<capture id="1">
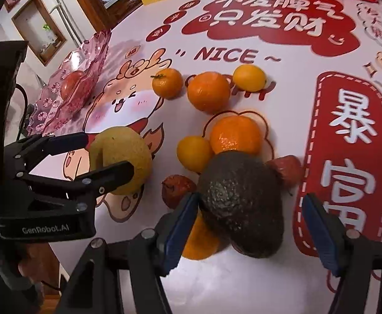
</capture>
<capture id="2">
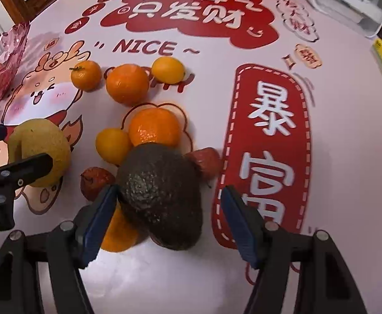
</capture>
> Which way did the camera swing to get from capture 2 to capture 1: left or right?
left
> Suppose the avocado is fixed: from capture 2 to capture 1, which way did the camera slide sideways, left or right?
left
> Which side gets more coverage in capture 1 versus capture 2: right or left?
left
